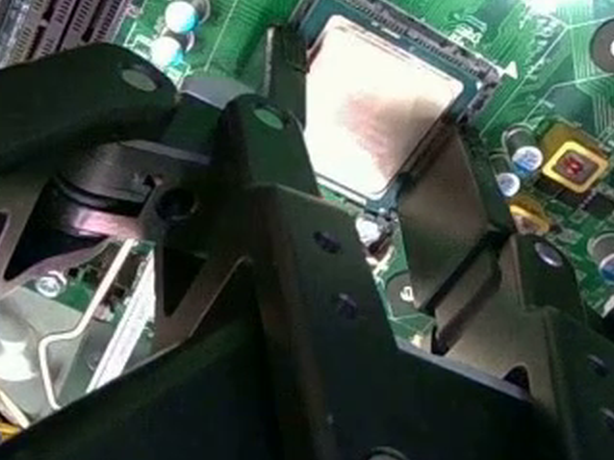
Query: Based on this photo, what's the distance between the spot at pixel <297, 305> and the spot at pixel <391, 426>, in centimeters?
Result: 1.5 centimeters
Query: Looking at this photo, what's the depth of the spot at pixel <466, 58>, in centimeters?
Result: 14.9 centimeters
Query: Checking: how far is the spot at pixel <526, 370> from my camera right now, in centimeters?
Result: 9.9 centimeters
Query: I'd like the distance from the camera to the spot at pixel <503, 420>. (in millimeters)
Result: 89 millimeters
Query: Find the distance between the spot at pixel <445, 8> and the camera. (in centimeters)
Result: 14.4 centimeters
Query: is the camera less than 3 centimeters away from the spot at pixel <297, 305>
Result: No
